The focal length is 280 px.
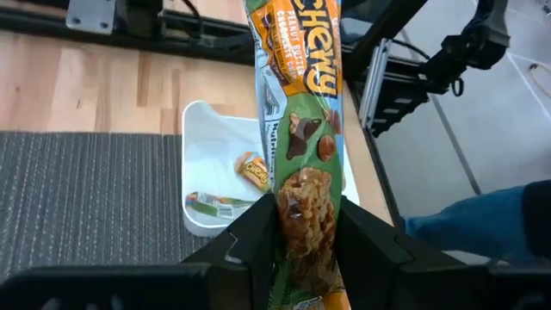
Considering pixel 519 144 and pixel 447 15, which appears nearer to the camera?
pixel 519 144

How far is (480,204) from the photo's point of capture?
2.527ft

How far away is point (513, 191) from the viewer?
0.721m

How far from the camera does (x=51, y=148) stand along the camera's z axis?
297mm

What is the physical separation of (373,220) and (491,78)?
324.2cm

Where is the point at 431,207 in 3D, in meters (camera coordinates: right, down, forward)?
(0.875, 0.281, 1.575)

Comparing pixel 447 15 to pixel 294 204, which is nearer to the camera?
pixel 294 204

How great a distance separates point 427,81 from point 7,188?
718mm

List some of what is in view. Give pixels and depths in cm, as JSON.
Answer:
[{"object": "green-orange bar", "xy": [297, 112], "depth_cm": 8.5}]

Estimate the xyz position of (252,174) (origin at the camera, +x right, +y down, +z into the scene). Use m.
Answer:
(-0.032, 0.021, 0.354)

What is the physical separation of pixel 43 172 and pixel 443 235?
3.182ft

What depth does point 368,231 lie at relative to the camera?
0.240 ft

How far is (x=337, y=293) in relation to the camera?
93 millimetres

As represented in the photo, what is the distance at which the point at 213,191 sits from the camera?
34.1 cm

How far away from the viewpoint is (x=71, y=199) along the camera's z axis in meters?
0.285

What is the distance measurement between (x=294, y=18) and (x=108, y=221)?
0.962 feet

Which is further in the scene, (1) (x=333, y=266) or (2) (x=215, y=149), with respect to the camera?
(2) (x=215, y=149)

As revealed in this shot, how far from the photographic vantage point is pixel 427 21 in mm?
2414
